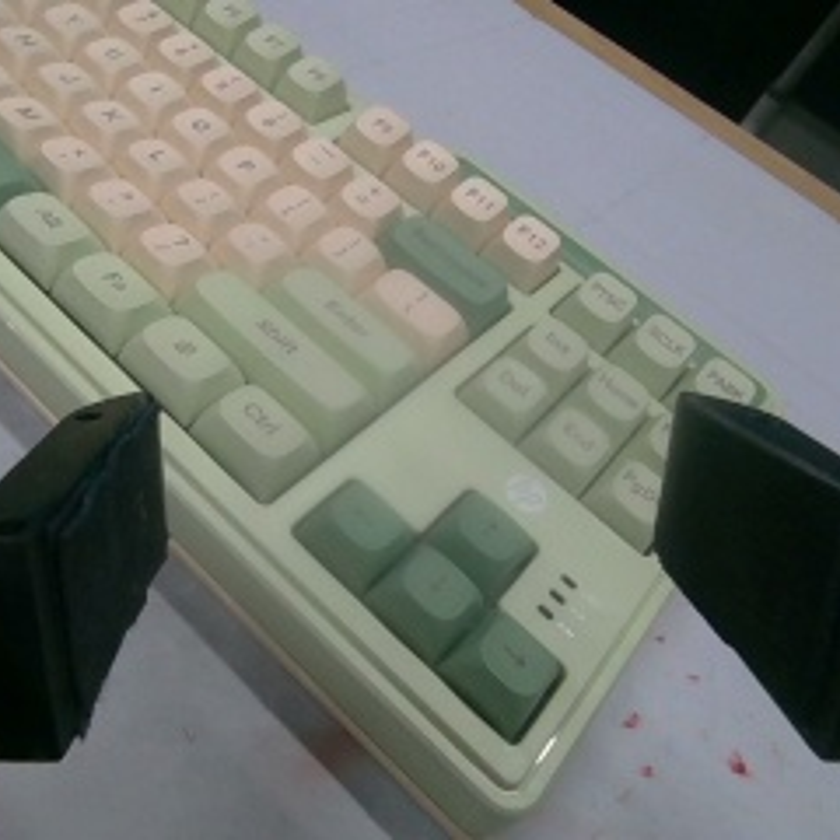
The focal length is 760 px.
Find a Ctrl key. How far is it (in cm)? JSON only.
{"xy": [246, 428], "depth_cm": 15.5}
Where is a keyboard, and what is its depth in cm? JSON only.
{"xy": [197, 232], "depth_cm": 18.9}
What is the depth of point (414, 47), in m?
0.359
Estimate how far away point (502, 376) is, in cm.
18.4
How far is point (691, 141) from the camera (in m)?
0.392
